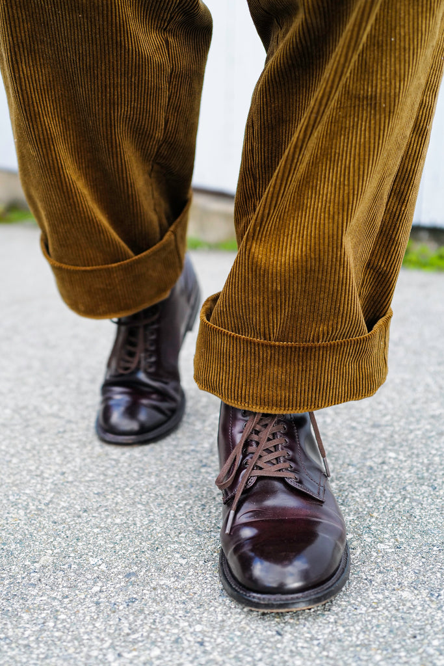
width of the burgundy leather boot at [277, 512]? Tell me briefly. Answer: 10.1 centimetres
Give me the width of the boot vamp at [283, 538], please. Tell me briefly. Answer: About 10.7 centimetres.
